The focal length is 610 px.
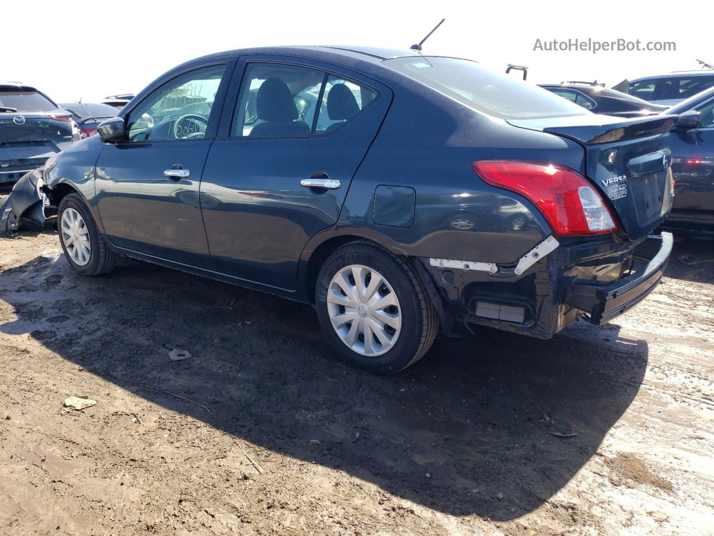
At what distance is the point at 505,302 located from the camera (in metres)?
2.89

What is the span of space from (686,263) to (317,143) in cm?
404

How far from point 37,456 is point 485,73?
323cm

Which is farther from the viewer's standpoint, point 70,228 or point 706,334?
point 70,228

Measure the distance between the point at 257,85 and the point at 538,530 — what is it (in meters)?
2.99

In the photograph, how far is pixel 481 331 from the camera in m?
4.09

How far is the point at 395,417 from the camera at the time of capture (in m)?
3.04

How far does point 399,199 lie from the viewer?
3.06m

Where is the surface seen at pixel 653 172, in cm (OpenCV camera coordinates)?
(157, -51, 321)

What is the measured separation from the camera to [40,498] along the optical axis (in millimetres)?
2443

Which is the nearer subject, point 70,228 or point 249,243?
point 249,243

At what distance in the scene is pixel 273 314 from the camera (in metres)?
4.43

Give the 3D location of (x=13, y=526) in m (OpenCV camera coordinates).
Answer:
(-1.30, 0.98, 2.28)

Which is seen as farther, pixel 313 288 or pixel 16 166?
pixel 16 166

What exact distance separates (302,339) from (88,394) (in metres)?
1.32

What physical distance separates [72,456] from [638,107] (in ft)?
26.8

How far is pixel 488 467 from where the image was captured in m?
2.64

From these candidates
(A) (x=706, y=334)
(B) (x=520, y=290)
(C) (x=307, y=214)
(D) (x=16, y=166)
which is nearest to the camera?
(B) (x=520, y=290)

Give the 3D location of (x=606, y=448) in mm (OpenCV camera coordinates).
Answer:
(1146, 828, 2785)

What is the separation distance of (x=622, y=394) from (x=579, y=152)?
1387 millimetres

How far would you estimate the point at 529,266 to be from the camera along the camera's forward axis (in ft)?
8.98

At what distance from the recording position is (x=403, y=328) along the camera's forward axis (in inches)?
127

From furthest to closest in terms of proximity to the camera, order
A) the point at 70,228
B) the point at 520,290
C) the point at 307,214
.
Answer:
the point at 70,228 > the point at 307,214 > the point at 520,290
